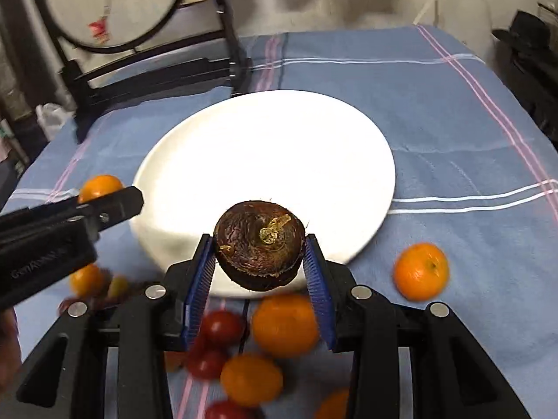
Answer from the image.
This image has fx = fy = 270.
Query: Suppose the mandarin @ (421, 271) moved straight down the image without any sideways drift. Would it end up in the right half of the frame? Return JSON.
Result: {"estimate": "yes"}
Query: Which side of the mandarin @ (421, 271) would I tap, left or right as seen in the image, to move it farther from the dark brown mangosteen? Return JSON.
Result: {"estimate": "left"}
